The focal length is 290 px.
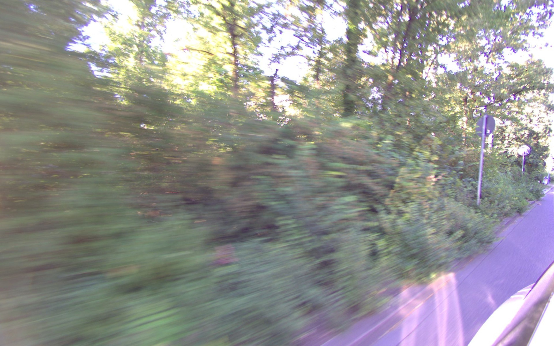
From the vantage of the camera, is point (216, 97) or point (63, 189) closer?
point (63, 189)

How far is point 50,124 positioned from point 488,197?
1105 centimetres

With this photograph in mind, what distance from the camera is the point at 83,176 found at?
2231 mm

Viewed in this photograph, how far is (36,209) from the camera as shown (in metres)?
2.13

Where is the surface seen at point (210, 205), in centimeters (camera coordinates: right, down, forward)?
(-86, 47, 391)

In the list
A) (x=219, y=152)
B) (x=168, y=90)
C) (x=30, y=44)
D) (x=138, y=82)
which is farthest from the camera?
(x=219, y=152)

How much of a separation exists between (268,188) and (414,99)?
10.1m

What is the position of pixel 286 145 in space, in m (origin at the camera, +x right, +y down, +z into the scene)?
(0.19, -0.34, 4.12)

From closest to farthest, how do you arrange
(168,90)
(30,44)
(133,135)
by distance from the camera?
(30,44)
(133,135)
(168,90)

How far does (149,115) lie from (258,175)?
1432 millimetres

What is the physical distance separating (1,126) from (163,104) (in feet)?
6.65

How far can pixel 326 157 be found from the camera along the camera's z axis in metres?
4.32

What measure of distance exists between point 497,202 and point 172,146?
28.5 feet

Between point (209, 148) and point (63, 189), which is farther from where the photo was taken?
point (209, 148)

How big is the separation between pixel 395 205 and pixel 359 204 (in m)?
0.81

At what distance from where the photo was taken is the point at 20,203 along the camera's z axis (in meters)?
2.10

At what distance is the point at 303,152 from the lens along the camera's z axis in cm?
409

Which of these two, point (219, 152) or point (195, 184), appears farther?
point (219, 152)

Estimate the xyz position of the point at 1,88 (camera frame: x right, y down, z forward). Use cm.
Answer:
(-179, -52, 188)

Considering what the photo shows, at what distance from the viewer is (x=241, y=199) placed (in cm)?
364

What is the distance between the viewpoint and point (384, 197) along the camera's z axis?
449cm

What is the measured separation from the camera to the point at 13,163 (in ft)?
7.20

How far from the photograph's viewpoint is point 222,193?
380cm
